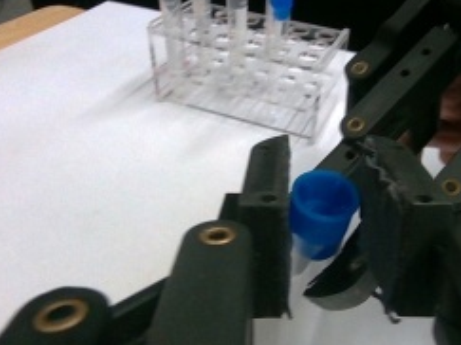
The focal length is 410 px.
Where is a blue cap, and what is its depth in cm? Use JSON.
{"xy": [321, 213], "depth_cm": 10.7}
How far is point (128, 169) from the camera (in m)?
0.31
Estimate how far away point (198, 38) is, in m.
0.35
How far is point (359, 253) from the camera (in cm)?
10.7
